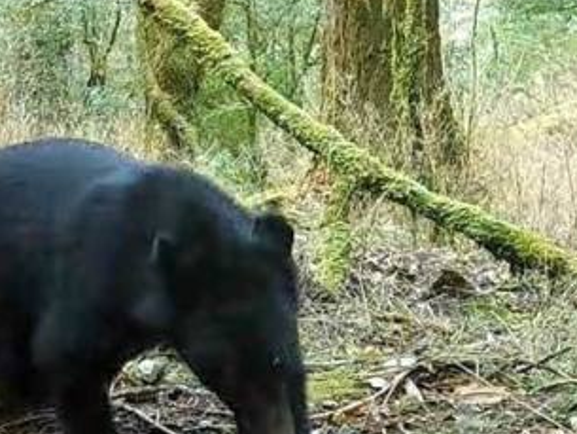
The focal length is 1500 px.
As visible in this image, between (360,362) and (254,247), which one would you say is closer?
(254,247)

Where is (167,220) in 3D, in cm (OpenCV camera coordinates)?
(-38, 1, 474)

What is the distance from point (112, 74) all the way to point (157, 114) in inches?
215

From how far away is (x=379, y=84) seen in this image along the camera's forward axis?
10.2 metres

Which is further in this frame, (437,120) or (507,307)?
(437,120)

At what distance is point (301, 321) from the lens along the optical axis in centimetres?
689

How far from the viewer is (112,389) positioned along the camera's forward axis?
5.83m

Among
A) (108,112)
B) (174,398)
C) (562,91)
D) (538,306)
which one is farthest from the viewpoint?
(562,91)

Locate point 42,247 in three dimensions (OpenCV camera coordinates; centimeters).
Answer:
(-85, 10, 512)

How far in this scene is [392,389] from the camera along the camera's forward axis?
19.1ft

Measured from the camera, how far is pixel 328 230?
7643 mm

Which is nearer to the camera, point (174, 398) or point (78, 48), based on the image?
point (174, 398)

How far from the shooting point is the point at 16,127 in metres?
9.04

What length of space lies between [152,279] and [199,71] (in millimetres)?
9494

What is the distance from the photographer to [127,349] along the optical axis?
4.87m

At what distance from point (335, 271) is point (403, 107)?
253cm

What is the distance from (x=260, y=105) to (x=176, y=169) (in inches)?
129

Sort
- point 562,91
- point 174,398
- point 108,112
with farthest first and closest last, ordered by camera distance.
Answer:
point 562,91 → point 108,112 → point 174,398

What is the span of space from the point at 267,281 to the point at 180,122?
7.25 metres

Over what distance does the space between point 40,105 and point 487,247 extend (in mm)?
5164

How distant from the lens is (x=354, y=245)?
26.1 feet

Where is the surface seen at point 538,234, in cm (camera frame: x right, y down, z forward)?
(127, 9, 783)

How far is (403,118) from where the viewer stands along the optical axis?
9.53 m
